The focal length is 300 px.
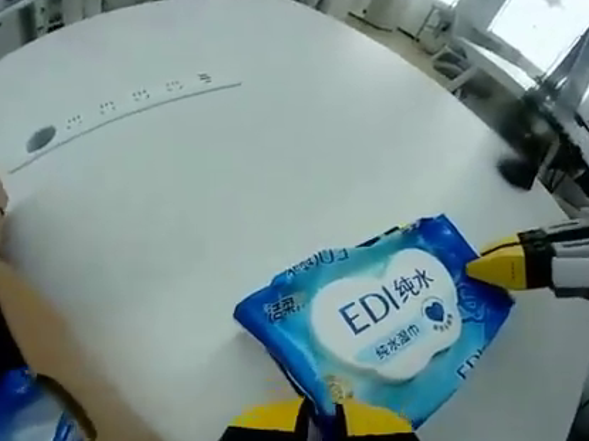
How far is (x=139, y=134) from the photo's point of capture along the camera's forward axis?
259 millimetres

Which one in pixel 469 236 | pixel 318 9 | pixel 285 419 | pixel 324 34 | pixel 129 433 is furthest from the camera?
pixel 318 9

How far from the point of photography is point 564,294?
0.14 m

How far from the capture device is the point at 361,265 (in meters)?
0.17

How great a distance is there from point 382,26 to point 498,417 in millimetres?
4518

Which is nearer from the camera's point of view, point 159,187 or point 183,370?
point 183,370

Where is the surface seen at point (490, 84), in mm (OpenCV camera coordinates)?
(1261, -974, 1536)

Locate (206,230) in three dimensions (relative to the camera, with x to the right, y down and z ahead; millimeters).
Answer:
(-64, 6, 212)

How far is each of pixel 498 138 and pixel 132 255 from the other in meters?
0.63

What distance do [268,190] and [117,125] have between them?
183mm

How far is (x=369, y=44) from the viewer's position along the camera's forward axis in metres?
0.59

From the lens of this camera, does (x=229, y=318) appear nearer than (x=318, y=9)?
Yes

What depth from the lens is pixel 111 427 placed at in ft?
0.39

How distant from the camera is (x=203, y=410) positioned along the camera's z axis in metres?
0.14

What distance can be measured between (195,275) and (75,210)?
0.12m

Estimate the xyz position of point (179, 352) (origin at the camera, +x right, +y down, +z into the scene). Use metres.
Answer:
(-0.071, 0.076, 0.157)

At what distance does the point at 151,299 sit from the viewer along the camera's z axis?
0.17 meters

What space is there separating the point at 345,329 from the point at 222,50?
17.26 inches

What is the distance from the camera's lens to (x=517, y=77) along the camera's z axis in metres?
1.37

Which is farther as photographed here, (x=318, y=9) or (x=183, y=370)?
(x=318, y=9)

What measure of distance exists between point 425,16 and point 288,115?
4.42 meters

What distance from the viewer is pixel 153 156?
24.4 centimetres

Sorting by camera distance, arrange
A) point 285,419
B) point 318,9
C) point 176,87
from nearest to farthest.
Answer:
point 285,419 < point 176,87 < point 318,9
